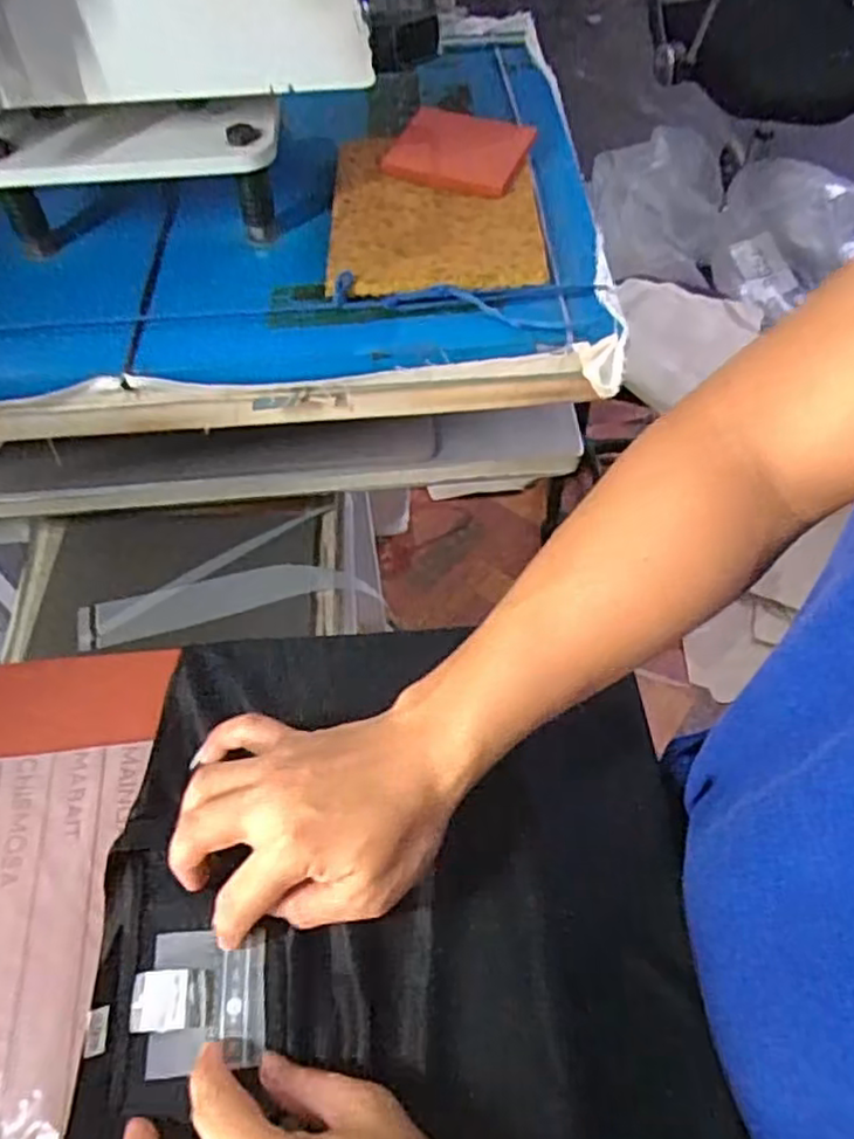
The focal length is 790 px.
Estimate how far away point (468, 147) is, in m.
0.549
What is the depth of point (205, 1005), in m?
0.380
